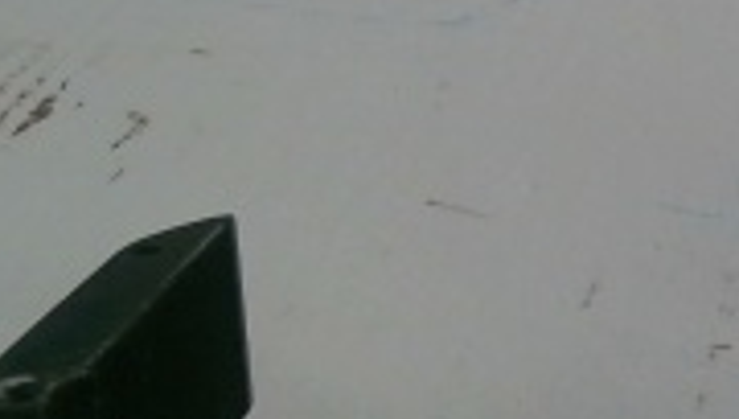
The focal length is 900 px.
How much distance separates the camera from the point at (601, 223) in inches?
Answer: It's roughly 7.4 inches from the lens.
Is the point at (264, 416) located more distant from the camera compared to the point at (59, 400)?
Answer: Yes.
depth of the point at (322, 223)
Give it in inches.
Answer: Around 8.2 inches.
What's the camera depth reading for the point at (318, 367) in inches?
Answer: That's 7.1 inches.
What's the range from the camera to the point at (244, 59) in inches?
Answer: That's 10.4 inches.
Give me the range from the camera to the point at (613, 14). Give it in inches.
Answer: 9.5 inches, roughly.
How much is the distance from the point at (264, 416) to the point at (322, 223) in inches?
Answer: Straight line: 2.0 inches.
